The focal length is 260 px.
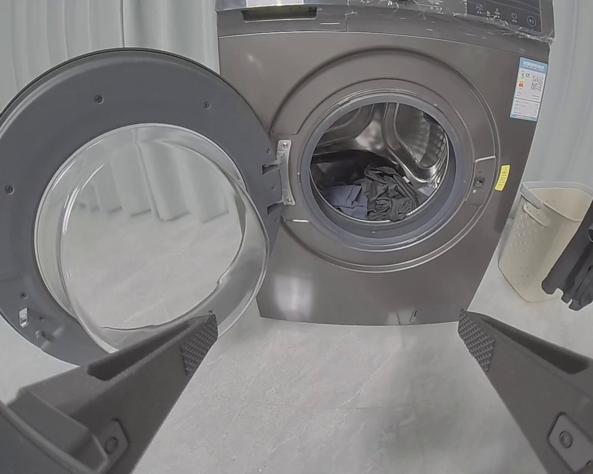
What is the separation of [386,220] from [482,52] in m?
0.405

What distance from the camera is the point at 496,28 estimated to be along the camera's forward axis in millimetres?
241

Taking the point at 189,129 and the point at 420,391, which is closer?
the point at 189,129

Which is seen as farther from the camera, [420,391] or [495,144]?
[420,391]

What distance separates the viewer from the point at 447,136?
15.26 inches

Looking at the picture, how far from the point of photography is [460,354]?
60.3cm

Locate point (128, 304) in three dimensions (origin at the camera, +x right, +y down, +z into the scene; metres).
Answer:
(-0.560, 0.239, 0.801)

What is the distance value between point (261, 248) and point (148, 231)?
987 millimetres

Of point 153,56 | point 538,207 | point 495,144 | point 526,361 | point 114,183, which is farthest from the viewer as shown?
point 114,183

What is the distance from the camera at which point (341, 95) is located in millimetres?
376

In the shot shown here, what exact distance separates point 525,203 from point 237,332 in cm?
96.2

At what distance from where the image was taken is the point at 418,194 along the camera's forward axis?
2.057 ft

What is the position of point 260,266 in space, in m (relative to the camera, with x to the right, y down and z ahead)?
(-0.049, 0.041, 0.363)

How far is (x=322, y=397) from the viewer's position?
1.898 ft

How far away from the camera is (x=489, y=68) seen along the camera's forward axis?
0.943 ft

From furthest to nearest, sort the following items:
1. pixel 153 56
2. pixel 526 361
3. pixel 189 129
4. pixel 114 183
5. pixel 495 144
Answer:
pixel 114 183
pixel 495 144
pixel 189 129
pixel 153 56
pixel 526 361

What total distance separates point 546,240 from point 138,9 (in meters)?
1.607

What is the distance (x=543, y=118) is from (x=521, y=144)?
0.779 meters

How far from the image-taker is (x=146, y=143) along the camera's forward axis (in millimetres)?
262

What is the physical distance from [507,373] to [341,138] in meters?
0.701

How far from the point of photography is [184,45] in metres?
0.765

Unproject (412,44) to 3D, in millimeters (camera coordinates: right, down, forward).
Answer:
(170, -287, 295)
